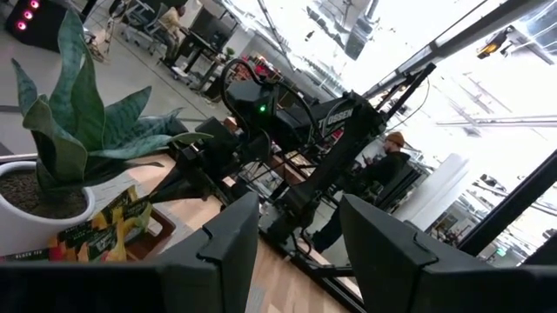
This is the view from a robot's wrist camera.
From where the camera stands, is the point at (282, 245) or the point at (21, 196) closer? The point at (21, 196)
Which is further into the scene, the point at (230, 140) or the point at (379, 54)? The point at (379, 54)
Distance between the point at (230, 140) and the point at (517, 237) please 175.3 inches
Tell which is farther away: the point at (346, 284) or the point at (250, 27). The point at (250, 27)
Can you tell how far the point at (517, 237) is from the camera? 137.6 inches
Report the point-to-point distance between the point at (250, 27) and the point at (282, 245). 200.0 inches
